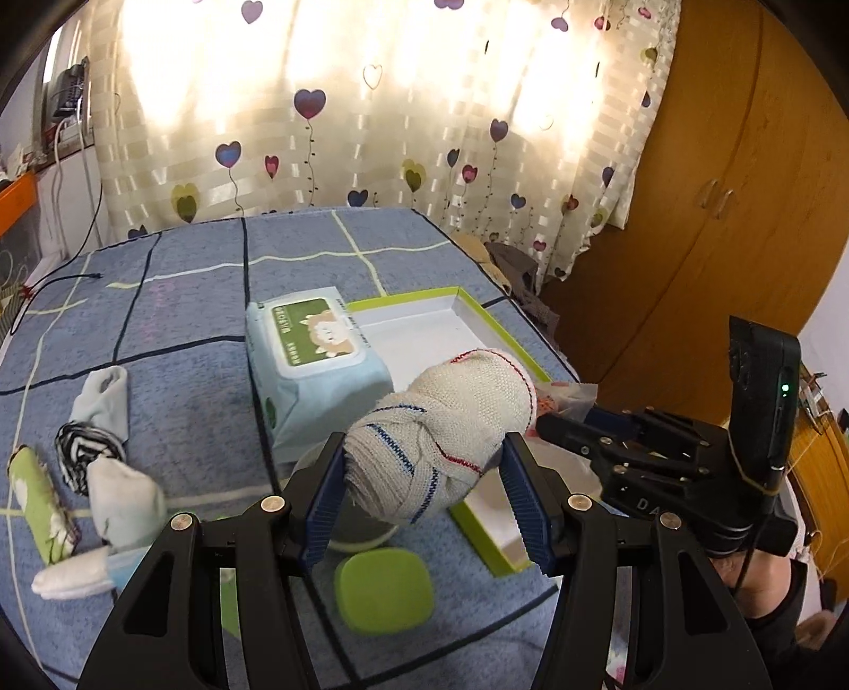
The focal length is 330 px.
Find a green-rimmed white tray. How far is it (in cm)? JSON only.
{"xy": [462, 303], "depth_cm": 39.2}
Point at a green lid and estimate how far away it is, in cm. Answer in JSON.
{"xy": [385, 589], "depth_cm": 13.5}
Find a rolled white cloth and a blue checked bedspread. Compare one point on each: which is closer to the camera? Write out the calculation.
Rolled white cloth: pixel (451, 430), depth: about 10.3 cm
Blue checked bedspread: pixel (175, 298), depth: about 31.2 cm
Comparison: 10.3 < 31.2
Closer to the camera: rolled white cloth
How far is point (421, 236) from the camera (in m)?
0.532
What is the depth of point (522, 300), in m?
0.838
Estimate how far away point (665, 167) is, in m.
0.624
